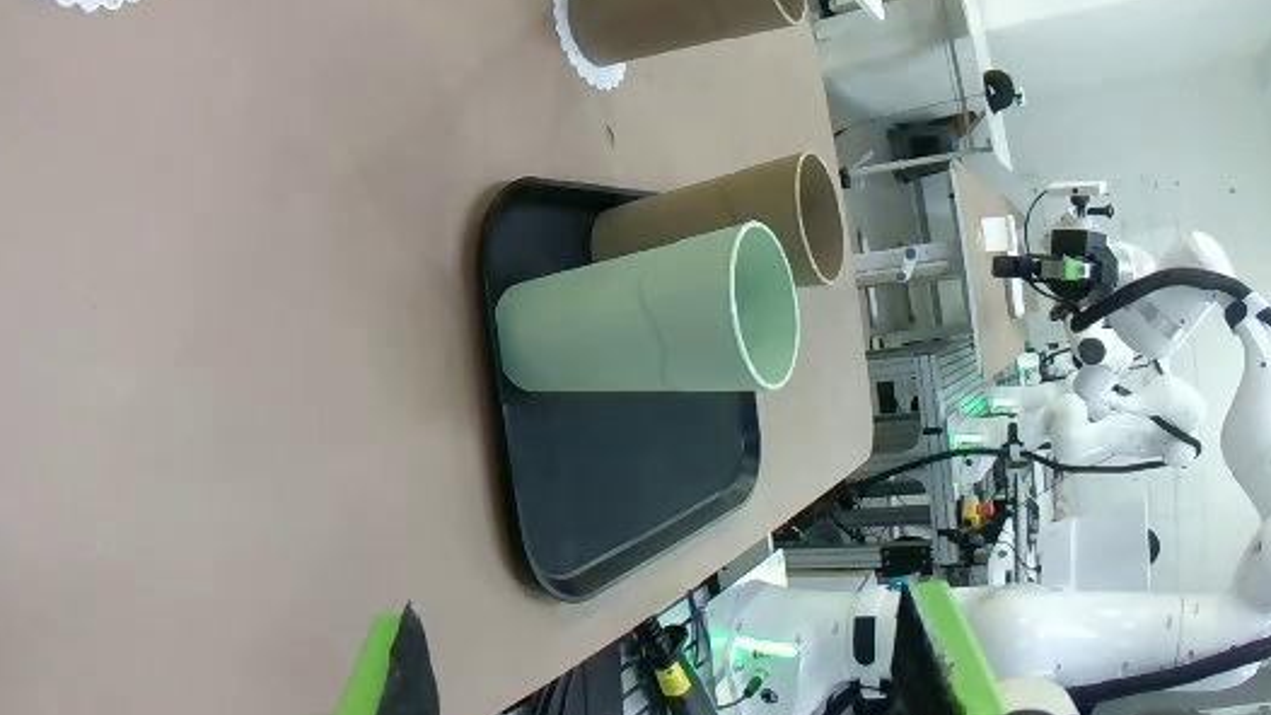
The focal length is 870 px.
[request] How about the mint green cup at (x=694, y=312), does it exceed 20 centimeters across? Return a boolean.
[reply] false
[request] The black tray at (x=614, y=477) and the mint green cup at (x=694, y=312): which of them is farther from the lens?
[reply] black tray
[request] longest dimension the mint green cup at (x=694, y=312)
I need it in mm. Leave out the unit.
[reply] 169
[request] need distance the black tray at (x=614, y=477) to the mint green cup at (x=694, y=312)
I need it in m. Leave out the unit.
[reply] 0.206
